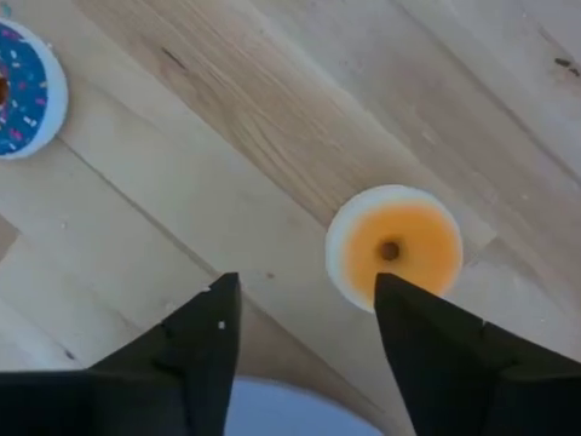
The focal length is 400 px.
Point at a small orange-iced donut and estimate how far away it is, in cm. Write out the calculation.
Pixel: (392, 235)
Opposite edges: (326, 260), (458, 229)
Span in the image = √((458 - 326)² + (260 - 229)²) = 136 px
Real span ≈ 4.9 cm
Depth = focal length × real span / span in the image = 400 × 4.9 / 136 = 14.4 cm
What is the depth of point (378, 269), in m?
0.144
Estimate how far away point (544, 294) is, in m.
0.158
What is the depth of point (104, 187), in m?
0.159
